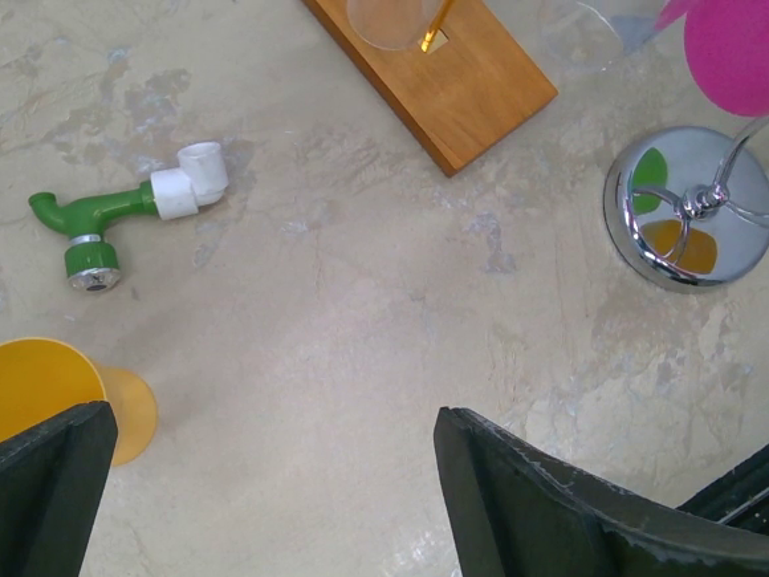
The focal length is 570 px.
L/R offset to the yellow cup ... Left by 142 millimetres
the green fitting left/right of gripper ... Left
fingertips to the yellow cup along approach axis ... 106 millimetres
